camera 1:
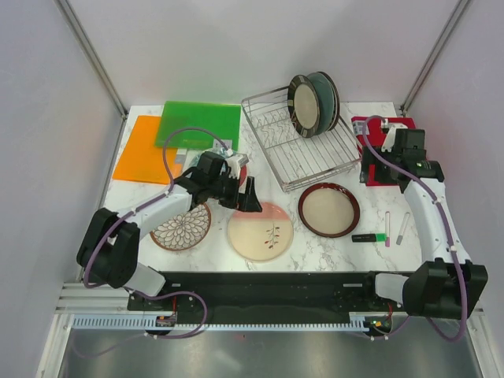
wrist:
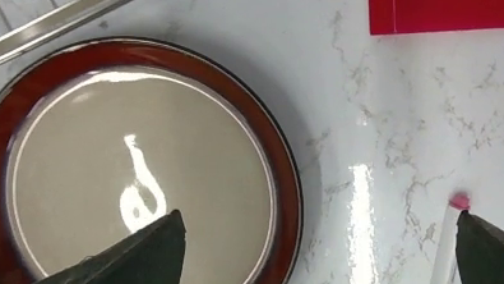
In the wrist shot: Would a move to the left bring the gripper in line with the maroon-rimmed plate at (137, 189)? Yes.
